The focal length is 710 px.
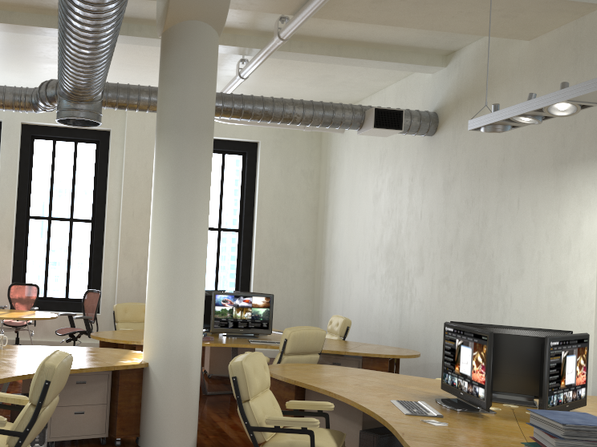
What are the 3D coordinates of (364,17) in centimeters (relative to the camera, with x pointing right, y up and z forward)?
(62, 202, 733)

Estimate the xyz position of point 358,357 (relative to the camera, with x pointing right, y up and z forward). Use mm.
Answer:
(670, -1561, 8504)

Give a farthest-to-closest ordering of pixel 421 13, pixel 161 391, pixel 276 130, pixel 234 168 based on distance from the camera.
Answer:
pixel 234 168 > pixel 276 130 > pixel 421 13 > pixel 161 391

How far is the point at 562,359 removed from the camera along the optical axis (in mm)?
4960

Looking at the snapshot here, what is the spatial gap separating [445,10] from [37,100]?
4.73m

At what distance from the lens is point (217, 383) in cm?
971

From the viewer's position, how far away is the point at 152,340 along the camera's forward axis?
5.98 meters

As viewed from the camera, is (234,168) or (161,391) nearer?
(161,391)

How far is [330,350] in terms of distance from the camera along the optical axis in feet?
26.8

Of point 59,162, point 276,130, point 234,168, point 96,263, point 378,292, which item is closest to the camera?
point 378,292

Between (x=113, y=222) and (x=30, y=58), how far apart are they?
11.4 ft

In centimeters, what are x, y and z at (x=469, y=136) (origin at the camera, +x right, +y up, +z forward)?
(195, 102, 902)

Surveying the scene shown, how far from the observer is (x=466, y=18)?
24.2ft

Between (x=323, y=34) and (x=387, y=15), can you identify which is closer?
(x=387, y=15)

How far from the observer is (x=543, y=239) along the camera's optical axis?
7628 mm

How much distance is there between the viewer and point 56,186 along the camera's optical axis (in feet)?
60.5

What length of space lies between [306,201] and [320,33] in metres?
5.08

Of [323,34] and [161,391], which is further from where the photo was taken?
[323,34]

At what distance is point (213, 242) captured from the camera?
2119 centimetres

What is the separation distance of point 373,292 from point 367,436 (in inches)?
220

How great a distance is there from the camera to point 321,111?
30.1 ft

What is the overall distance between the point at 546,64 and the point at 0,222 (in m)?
8.56

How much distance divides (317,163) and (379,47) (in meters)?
4.45
